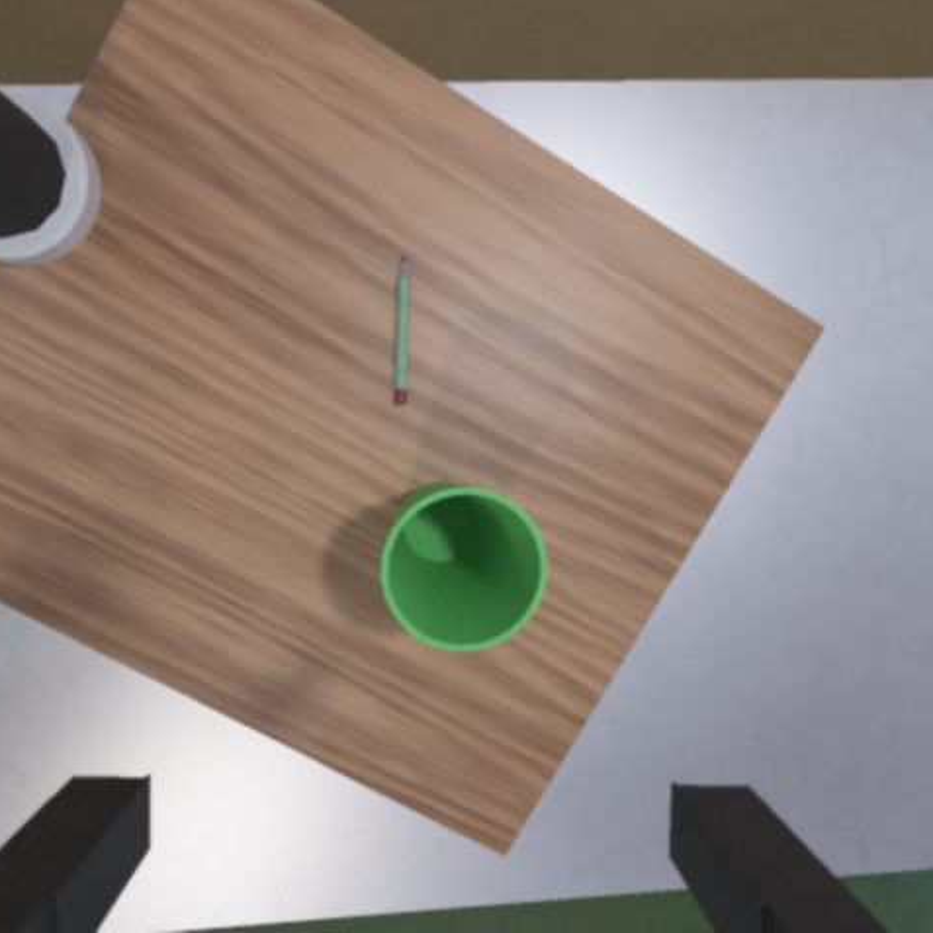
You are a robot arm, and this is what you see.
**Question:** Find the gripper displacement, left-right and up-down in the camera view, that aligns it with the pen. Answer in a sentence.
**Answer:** Move 0.008 meters to the left and 0.127 meters up to align with the pen.

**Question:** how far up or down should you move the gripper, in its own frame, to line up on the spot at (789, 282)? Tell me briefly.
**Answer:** Jog 0.164 meters up.

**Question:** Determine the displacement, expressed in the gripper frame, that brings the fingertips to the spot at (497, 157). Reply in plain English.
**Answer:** 0.049 meters to the right, 0.234 meters up and 0.276 meters forward in the hand's frame.

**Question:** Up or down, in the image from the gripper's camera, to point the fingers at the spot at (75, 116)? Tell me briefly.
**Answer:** Looks like up.

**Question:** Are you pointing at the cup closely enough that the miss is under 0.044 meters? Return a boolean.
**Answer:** True

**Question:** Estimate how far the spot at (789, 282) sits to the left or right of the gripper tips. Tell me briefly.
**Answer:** 0.234 meters to the right, roughly.

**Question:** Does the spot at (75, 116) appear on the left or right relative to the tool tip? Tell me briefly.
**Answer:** Left, no doubt.

